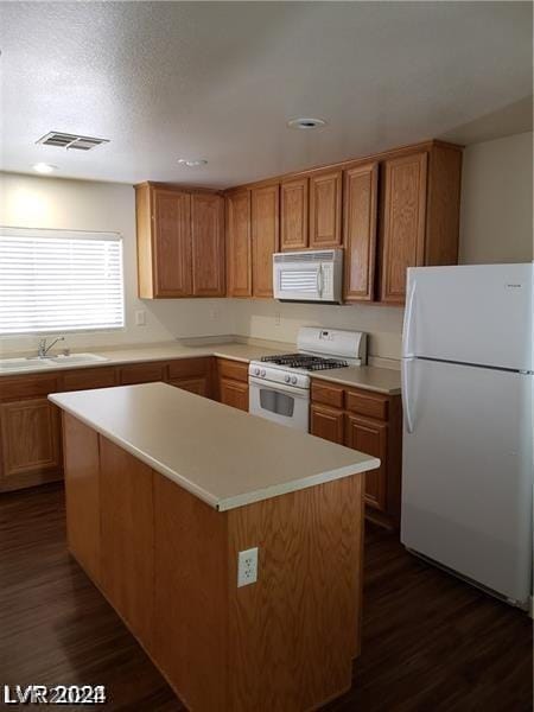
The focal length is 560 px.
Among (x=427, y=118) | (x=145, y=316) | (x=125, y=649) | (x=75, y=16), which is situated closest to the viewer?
(x=75, y=16)

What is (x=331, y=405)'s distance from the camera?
378 centimetres

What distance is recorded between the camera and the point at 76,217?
472cm

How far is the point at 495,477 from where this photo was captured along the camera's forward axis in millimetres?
2658

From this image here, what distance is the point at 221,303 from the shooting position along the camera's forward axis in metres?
5.67

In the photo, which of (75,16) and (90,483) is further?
(90,483)

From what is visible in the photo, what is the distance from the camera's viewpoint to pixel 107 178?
4598 millimetres

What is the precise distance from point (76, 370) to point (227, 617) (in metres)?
2.90

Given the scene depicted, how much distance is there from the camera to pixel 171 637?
2.09m

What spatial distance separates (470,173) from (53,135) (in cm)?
256

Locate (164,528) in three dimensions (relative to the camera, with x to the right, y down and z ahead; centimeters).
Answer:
(-39, 65, 209)

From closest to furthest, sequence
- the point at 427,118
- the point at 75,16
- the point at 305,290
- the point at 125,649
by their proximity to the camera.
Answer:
1. the point at 75,16
2. the point at 125,649
3. the point at 427,118
4. the point at 305,290

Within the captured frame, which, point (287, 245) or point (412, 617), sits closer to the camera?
point (412, 617)

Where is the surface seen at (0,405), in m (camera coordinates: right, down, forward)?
(-1.89, 0.35, 3.93)

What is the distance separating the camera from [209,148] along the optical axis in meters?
3.58

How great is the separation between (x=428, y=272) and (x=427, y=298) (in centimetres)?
14

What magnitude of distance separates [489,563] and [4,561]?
2.58 metres

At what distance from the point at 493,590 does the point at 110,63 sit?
116 inches

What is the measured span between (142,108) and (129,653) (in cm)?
250

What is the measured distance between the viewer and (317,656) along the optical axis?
6.56ft

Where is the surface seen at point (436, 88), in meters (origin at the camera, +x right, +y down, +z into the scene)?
(0.75, -1.18, 2.45)

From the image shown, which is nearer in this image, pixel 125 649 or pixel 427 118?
pixel 125 649

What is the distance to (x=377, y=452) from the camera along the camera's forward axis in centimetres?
346
